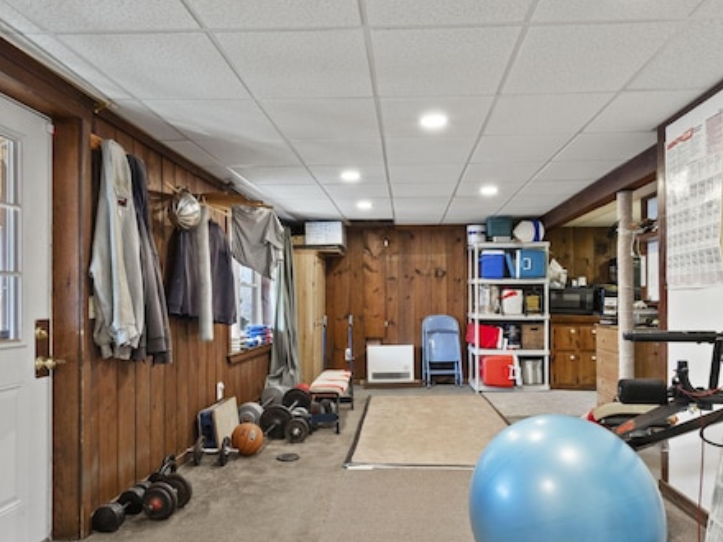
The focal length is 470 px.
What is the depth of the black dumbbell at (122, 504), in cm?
246.1
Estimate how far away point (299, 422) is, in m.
4.016
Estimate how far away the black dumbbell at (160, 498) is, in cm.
259.2
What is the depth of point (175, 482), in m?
2.781
